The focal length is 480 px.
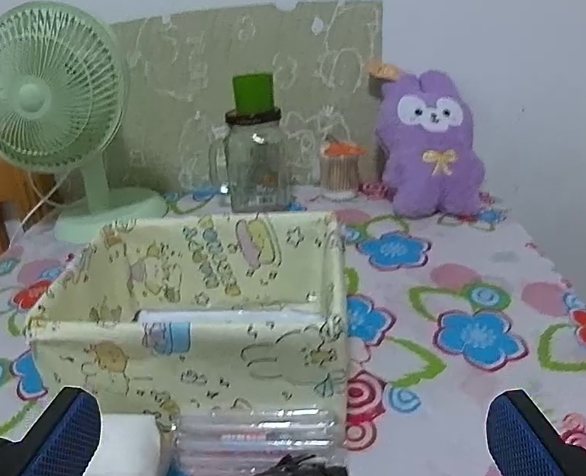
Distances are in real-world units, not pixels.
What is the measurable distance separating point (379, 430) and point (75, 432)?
0.24 metres

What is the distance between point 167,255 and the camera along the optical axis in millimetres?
396

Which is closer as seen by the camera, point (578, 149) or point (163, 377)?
point (163, 377)

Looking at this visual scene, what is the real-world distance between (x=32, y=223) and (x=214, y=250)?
53.1 centimetres

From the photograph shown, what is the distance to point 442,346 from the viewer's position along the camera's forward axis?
367 mm

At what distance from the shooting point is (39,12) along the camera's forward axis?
1.462 feet

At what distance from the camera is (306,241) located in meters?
0.38

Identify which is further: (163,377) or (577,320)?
(577,320)

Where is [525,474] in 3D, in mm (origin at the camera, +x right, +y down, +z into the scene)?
(52, 52, 87)

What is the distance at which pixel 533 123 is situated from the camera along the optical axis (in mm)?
690

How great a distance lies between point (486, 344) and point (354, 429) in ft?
0.46

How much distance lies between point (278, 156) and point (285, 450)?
419mm

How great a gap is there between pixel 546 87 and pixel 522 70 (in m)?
0.05

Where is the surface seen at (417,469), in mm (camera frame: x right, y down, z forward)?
(76, 141, 261)

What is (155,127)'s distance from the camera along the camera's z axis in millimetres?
727

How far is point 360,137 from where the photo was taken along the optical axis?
28.38 inches

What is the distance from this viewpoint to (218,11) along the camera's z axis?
648 mm

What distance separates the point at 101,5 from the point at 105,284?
509 millimetres

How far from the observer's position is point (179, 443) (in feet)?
0.87

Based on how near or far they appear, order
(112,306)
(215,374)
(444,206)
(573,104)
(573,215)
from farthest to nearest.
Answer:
(573,215) > (573,104) > (444,206) > (112,306) > (215,374)

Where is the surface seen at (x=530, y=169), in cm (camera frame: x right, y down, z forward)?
(39.5, -11.7, 72.3)

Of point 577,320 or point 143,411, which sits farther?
point 577,320

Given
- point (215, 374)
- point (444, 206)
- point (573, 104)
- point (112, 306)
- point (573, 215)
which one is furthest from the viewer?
point (573, 215)
